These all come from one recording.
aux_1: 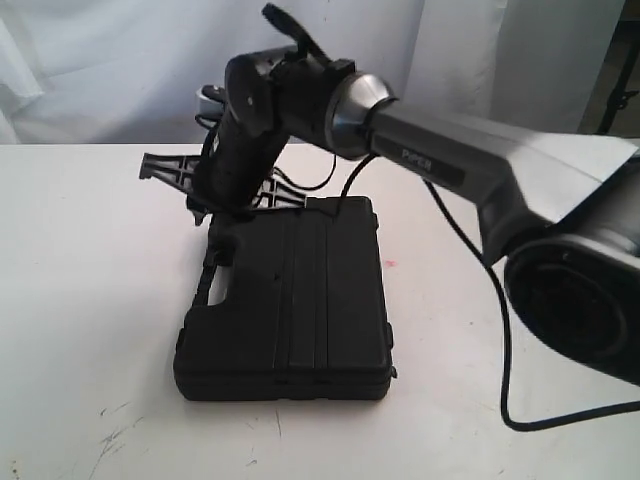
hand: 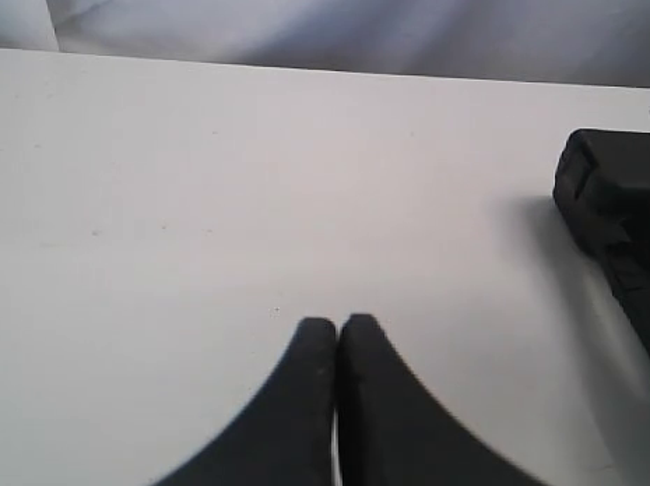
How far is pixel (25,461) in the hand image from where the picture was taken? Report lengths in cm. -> Around 31.1 cm
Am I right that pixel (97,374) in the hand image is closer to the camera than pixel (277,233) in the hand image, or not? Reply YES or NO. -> YES
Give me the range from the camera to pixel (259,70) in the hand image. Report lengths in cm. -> Around 67.5 cm
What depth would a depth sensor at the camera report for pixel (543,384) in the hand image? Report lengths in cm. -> Around 35.8 cm
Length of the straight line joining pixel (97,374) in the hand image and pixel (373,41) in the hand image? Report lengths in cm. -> Around 60.9 cm
